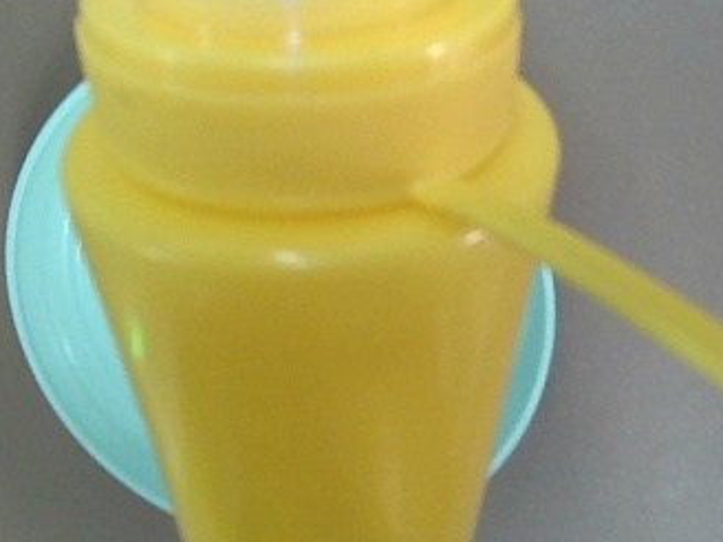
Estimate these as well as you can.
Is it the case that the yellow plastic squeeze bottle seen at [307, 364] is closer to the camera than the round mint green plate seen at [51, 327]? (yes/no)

Yes

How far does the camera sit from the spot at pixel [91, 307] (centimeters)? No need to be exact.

34 cm

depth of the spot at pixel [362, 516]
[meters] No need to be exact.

0.08 m

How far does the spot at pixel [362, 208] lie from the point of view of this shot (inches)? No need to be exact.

3 in

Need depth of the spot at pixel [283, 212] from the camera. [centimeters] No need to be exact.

7 cm

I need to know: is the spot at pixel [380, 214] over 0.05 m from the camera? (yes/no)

Yes

